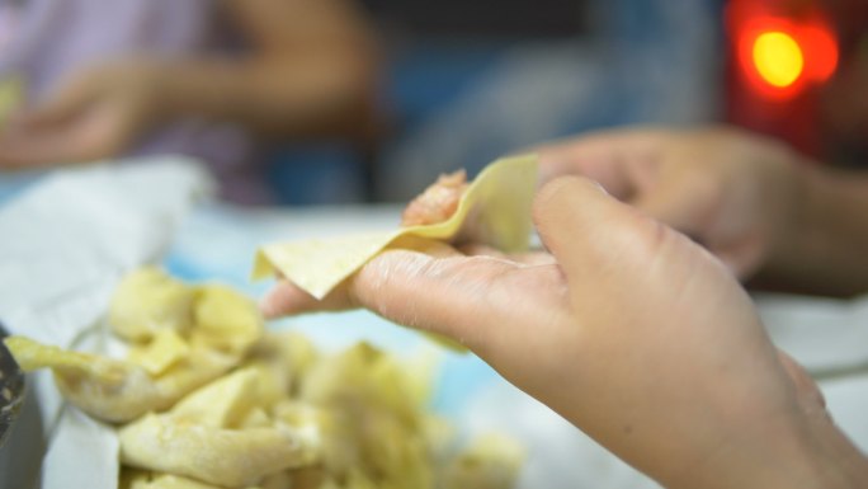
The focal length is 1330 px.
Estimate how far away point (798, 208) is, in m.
0.499
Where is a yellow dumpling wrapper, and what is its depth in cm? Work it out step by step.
Position in the image: (468, 224)
Endpoints: (253, 277), (532, 193)
Size in pixels = sqrt((532 - 253)**2 + (277 - 193)**2) = 291 px
Real size ~ 7.5 cm
Distance = focal length * real size / size in pixels = 1330 * 7.5 / 291 = 34.3 cm
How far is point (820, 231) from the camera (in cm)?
51.0
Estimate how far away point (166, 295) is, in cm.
35.9
